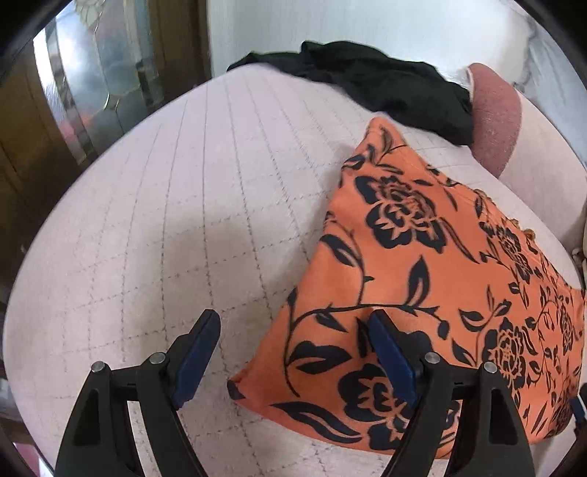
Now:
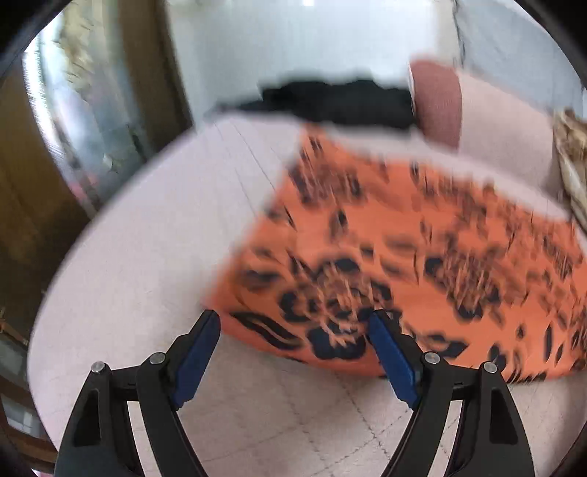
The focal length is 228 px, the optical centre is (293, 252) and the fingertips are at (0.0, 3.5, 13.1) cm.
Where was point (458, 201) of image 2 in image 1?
[511, 250]
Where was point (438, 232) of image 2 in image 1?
[499, 294]
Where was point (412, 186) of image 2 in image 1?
[475, 219]
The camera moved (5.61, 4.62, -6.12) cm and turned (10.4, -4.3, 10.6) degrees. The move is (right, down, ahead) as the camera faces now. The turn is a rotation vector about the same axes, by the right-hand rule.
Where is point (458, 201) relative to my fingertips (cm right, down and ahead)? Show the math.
In image 1: (511, 250)
Lens distortion: too large to triangulate
Depth ≈ 19.8 cm
Right of the camera ≈ 18.1 cm
Down from the camera ≈ -5.6 cm
Offset = (right, down, depth) - fingertips = (18.1, -5.6, 19.8) - (0.0, 3.5, 13.1) = (18.1, -9.1, 6.7) cm
Between the fingers? no
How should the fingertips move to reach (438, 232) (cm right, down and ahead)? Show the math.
In image 1: (499, 294)
Lens distortion: too large to triangulate
Depth ≈ 16.8 cm
Right of the camera ≈ 12.6 cm
Down from the camera ≈ -1.7 cm
Offset = (right, down, depth) - fingertips = (12.6, -1.7, 16.8) - (0.0, 3.5, 13.1) = (12.6, -5.2, 3.7) cm
Between the fingers? no
